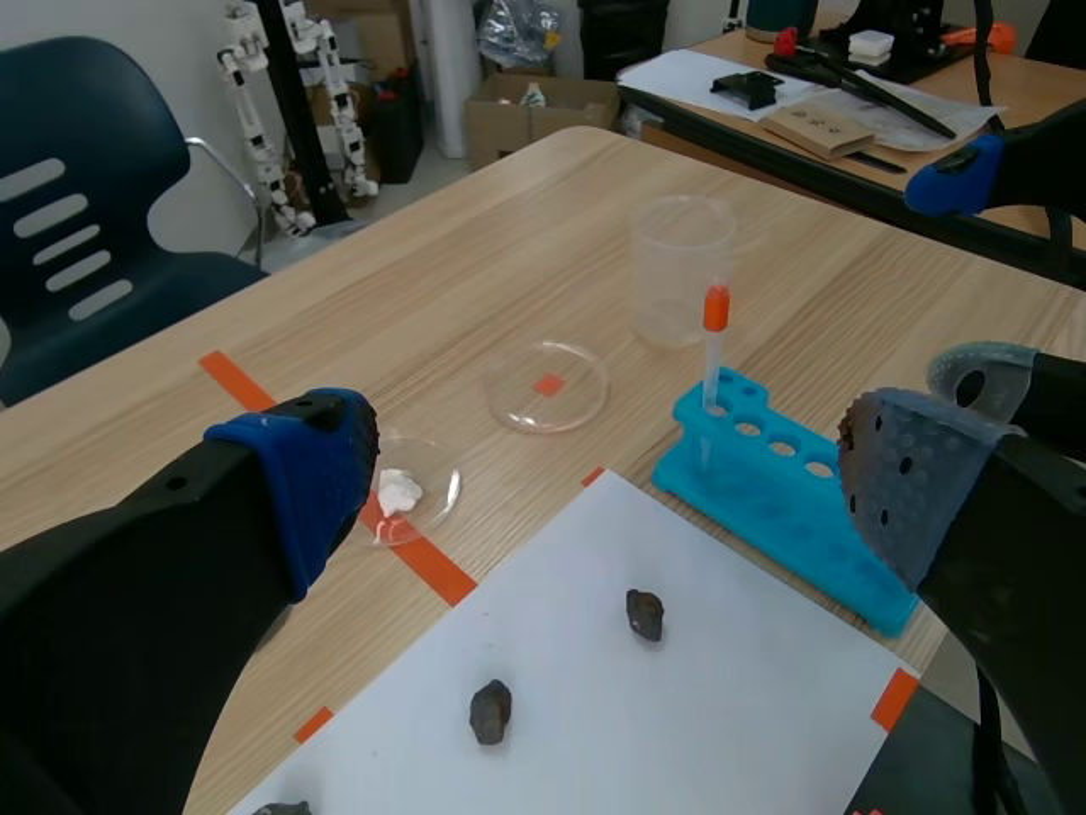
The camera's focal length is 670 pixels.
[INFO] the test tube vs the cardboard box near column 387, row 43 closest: The test tube
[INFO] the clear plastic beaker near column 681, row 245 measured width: 7.1 centimeters
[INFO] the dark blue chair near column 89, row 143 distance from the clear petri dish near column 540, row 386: 90.2 centimeters
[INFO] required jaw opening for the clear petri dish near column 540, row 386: 9.2 centimeters
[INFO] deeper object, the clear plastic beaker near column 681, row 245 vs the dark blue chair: The dark blue chair
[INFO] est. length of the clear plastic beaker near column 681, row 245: 11.4 centimeters
